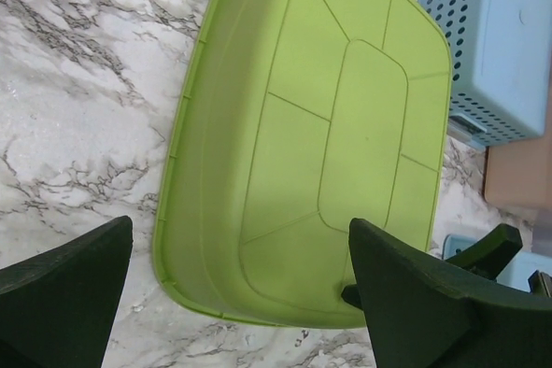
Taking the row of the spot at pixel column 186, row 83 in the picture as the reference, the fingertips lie below it.
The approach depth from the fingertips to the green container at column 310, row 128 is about 12.8 cm.
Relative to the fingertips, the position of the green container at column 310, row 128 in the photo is higher.
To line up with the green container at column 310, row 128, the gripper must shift right.
